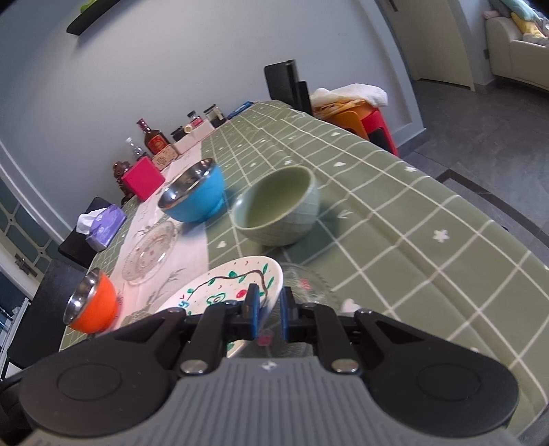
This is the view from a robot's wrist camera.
Turning the camera which way, left or right, would succeed in moving the pink box at (143, 178) toward the centre of the frame?

Left.

If you covered the right half of this photo with your hand, would most of the orange steel-lined bowl at (92, 307) still be visible?

Yes.

